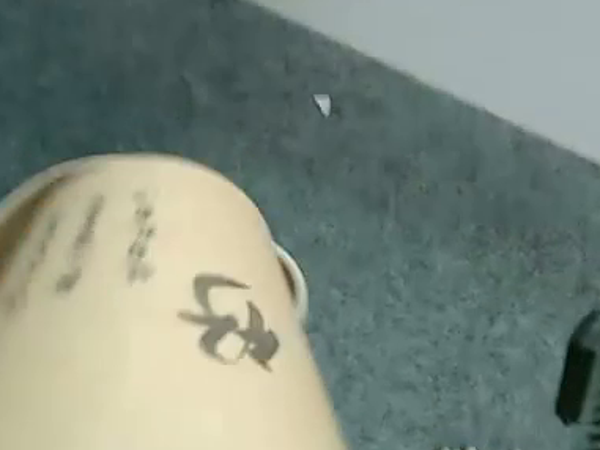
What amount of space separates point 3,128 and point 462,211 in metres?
0.254

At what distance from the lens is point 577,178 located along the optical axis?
0.426m

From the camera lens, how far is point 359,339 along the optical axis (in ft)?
1.184

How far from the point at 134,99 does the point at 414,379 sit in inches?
8.45

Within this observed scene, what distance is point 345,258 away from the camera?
379 mm

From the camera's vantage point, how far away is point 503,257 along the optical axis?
1.291ft

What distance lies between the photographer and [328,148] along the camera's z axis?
0.408m

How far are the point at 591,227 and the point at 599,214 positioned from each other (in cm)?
1.1

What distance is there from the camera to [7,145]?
14.80 inches

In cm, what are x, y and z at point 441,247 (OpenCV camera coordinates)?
(7.8, 1.3, 39.0)

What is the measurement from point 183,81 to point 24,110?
87 mm

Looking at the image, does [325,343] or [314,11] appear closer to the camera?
[325,343]

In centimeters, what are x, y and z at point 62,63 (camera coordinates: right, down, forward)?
(-13.5, -9.2, 40.4)

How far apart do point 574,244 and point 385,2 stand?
0.591 ft

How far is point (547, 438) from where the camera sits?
352 millimetres

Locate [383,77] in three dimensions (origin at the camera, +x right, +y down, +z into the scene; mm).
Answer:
(52, -92, 438)

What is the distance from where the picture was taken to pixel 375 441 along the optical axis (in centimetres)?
34.0

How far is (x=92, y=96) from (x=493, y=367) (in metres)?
0.260

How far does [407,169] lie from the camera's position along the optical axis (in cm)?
41.0
